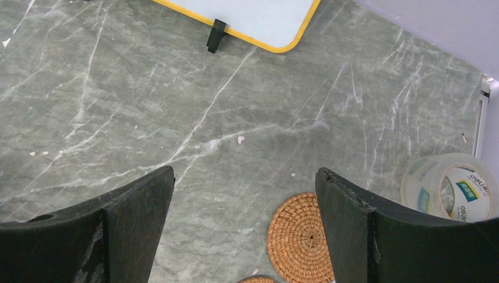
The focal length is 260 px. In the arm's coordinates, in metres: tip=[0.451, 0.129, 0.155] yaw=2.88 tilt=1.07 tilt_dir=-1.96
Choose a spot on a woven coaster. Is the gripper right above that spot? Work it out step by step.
Woven coaster: at (297, 236)
Where the gripper would land: (221, 180)
Offset right in the picture ≈ 0.088 m
Offset up in the picture ≈ -0.063 m
Picture right, in the arm's axes = (cos(yaw), sin(yaw)) = (cos(2.88), sin(2.88)) = (-0.966, 0.259)
Picture up, in the arm's axes = (-sin(yaw), cos(yaw)) = (-0.259, -0.966)
Move = offset right × picture right + offset up × picture up = 0.088 × (-0.966, 0.259) + (-0.063) × (-0.259, -0.966) = (-0.069, 0.084) m
Goal = tip + move = (0.451, 0.129) + (-0.069, 0.084) = (0.382, 0.213) m
Distance to move = √((-0.069)² + 0.084²) = 0.109 m
Lined up (within 0.02 m)? 0.109 ≥ 0.02, so no
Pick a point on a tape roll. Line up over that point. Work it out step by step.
Tape roll: at (453, 188)
Where the gripper would land: (221, 180)
Offset right in the picture ≈ 0.332 m
Offset up in the picture ≈ -0.010 m
Picture right, in the arm's axes = (cos(yaw), sin(yaw)) = (cos(2.88), sin(2.88)) = (-0.966, 0.259)
Picture up, in the arm's axes = (-sin(yaw), cos(yaw)) = (-0.259, -0.966)
Move = offset right × picture right + offset up × picture up = 0.332 × (-0.966, 0.259) + (-0.010) × (-0.259, -0.966) = (-0.318, 0.096) m
Goal = tip + move = (0.451, 0.129) + (-0.318, 0.096) = (0.133, 0.225) m
Distance to move = √((-0.318)² + 0.096²) = 0.332 m
Lined up to begin with (within 0.02 m)? 0.332 ≥ 0.02, so no
